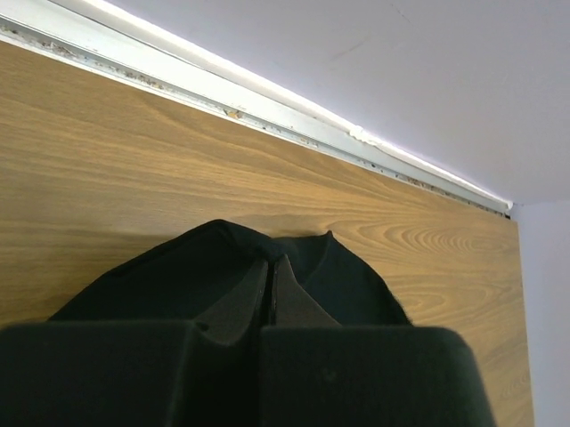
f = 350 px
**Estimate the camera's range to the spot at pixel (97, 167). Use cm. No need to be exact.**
19 cm

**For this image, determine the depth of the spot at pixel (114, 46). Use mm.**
213 mm

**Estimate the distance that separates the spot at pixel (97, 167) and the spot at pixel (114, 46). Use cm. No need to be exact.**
8 cm

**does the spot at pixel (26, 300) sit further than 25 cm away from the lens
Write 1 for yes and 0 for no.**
0

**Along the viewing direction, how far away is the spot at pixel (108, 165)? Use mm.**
189 mm

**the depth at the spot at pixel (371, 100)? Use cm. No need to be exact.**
32 cm

